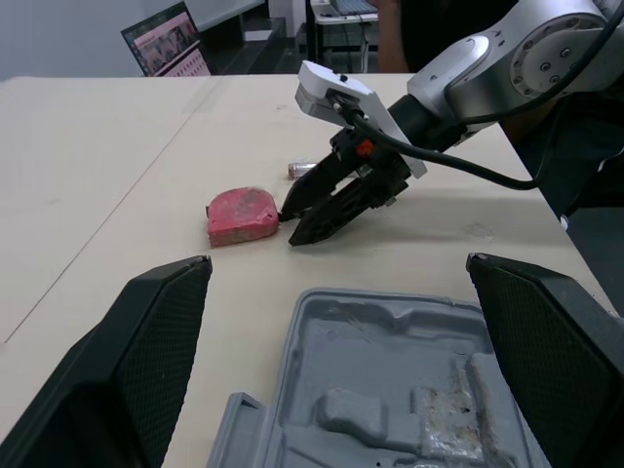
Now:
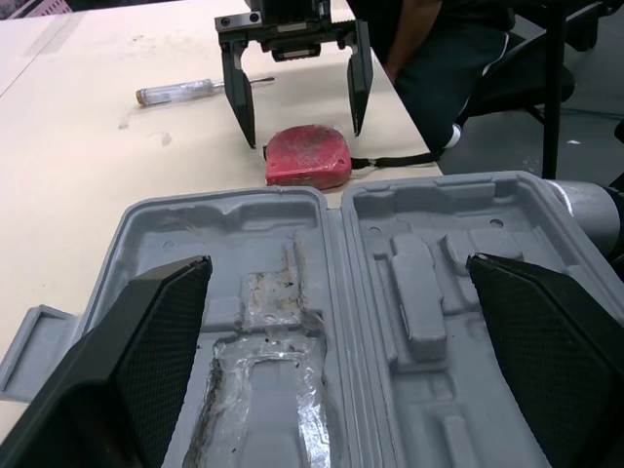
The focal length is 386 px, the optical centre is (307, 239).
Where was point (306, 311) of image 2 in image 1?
[497, 453]
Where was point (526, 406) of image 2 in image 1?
on the gripper
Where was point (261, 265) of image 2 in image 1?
[430, 380]
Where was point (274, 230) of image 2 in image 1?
[441, 341]
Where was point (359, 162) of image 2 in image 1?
hidden
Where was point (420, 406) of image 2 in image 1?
out of view
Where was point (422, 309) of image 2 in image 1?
out of view
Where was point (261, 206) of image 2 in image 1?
[432, 315]
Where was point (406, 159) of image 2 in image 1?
hidden
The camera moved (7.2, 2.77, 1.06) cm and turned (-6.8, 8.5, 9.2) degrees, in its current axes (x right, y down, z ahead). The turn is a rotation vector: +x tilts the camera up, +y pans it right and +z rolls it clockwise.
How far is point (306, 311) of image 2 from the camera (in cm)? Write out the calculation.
Same point in image 1: (497, 453)
Lens distortion: small
Without the rotation = (497, 453) rotated by (6.8, -8.5, -9.2) degrees = (447, 361)
Disparity in x = 447 - 306 = 141 px
Pixels from centre = 447 - 307 = 140 px
Depth = (focal length · move right - pixels from centre · move ahead) / disparity = (386 · 7.2 - 140 · 1.06) / 141 = (2779.2 - 148.4) / 141 = 2630.8 / 141 = 18.7 cm
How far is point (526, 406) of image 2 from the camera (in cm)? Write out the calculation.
Same point in image 1: it moves with the camera, so can't triangulate
Depth ≈ 7.6 cm
